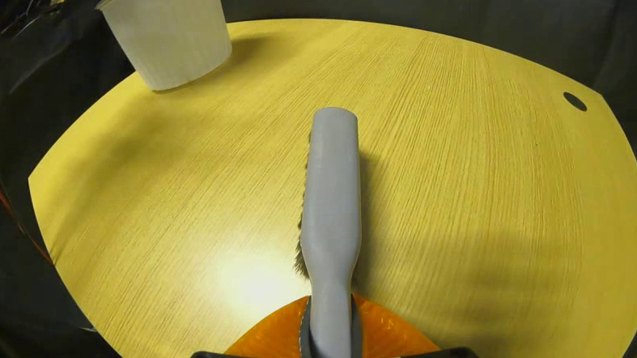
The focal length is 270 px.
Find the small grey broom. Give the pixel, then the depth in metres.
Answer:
(333,196), 0.124 metres

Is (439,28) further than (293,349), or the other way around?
(439,28)

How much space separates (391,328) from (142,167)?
27.6cm

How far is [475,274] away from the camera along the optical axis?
5.35 inches

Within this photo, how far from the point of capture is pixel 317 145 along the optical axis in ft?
0.469

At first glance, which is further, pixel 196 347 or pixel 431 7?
pixel 431 7

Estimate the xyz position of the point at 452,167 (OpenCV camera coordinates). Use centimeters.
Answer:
(10.6, -1.1, 18.7)

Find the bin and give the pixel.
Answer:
[171,23]

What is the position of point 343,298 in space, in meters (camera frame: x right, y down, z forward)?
(0.010, 0.058, 0.101)

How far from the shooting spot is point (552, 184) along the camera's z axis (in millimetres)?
162

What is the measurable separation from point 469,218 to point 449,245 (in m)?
0.029

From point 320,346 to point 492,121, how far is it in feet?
0.843

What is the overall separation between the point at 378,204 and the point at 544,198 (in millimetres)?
149

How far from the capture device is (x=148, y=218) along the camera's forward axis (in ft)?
0.637

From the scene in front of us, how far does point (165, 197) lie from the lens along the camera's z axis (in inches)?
8.05

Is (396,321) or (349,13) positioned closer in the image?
(396,321)

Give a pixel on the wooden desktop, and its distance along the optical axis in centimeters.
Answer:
(474,196), 16.9 centimeters

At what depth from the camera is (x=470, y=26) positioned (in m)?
0.299

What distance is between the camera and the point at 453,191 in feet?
0.571

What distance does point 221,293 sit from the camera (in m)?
0.151
